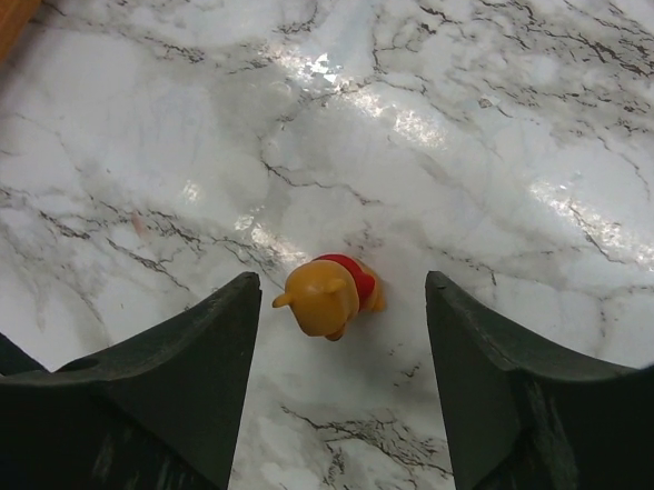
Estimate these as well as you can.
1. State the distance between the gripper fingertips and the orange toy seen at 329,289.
1.6 cm.
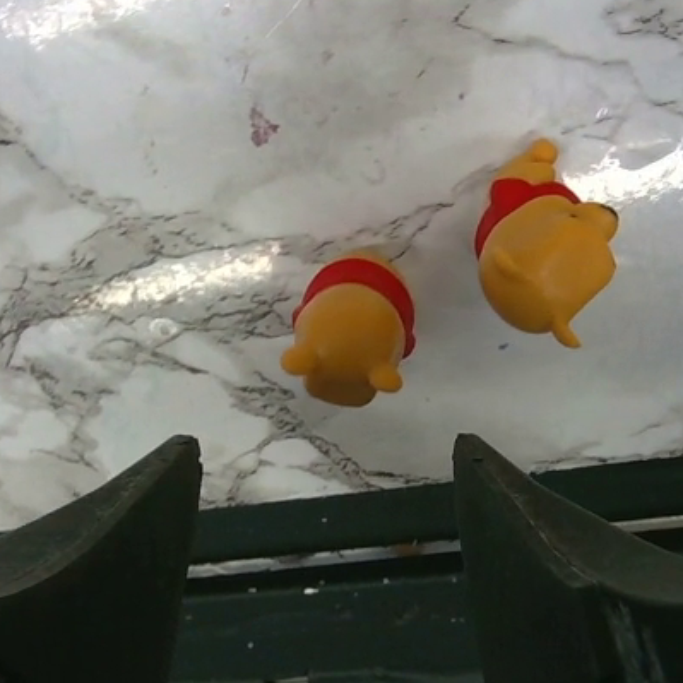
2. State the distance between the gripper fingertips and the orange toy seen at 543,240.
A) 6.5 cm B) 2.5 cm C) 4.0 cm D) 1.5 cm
A
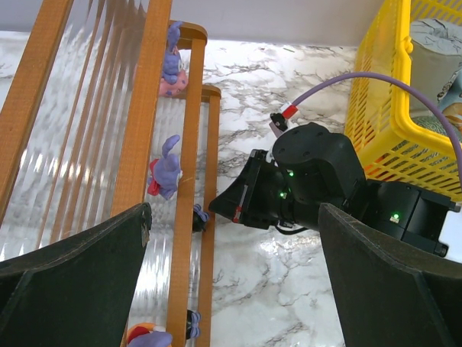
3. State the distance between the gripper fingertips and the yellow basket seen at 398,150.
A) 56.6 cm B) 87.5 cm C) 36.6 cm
C
